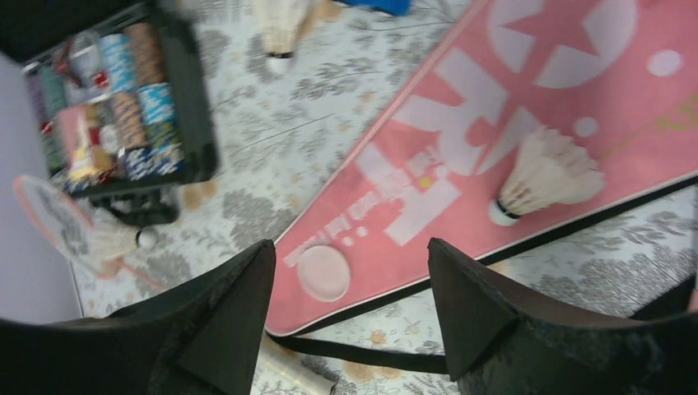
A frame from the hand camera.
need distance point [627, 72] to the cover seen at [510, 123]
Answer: About 8.6 cm apart.
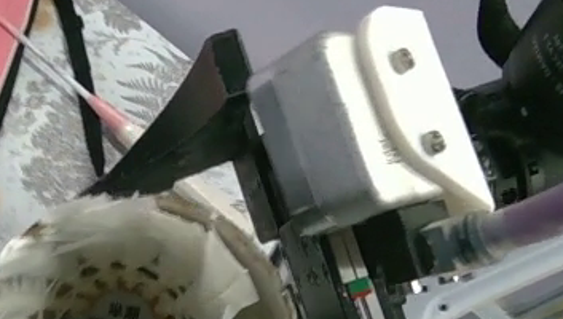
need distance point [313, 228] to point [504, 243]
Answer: About 4.1 cm apart.
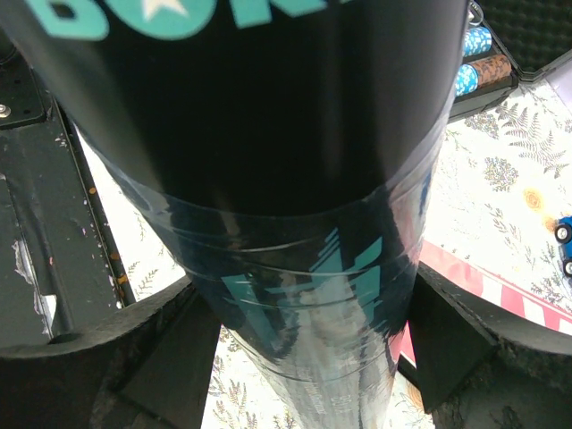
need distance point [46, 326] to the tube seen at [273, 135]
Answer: About 38.9 cm apart.
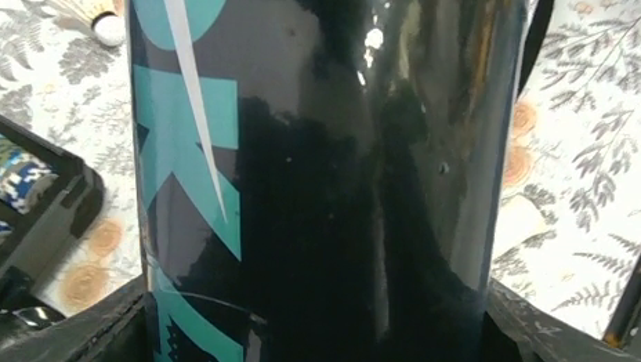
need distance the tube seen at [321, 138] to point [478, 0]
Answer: About 2.7 cm apart.
